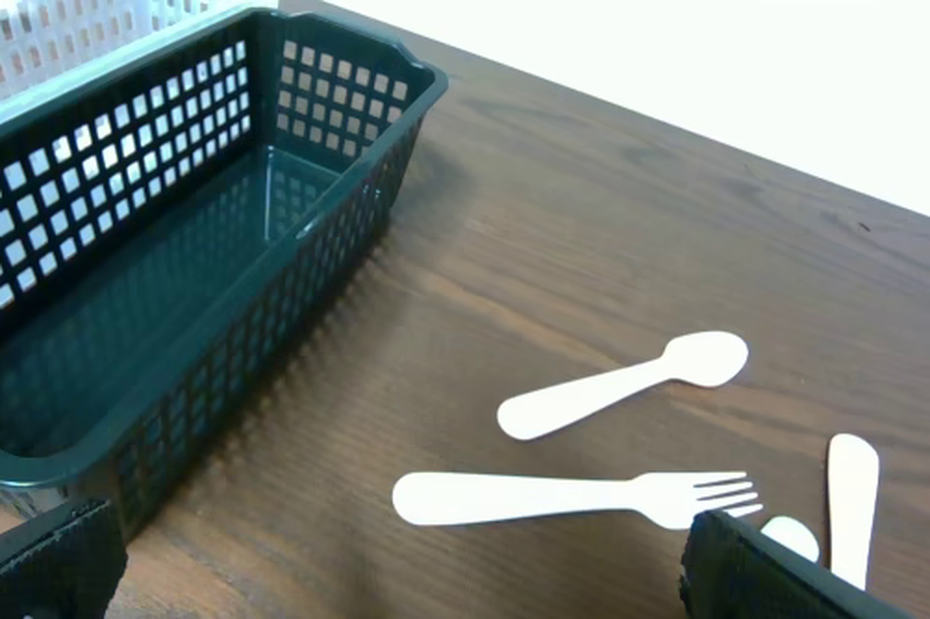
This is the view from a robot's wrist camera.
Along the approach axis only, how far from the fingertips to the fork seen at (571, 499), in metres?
0.136 metres
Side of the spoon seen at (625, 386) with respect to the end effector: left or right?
Right
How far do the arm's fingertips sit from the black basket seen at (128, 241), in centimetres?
27.0 centimetres
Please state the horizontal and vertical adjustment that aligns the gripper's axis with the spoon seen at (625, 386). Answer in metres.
Right: 0.117 metres, down: 0.085 metres
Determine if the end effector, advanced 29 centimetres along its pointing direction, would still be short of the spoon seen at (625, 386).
No
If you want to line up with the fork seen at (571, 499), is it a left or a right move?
Right
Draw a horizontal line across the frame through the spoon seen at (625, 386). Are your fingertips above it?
No
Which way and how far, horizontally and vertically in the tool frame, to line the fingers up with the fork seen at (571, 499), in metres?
Right: 0.074 metres, down: 0.104 metres
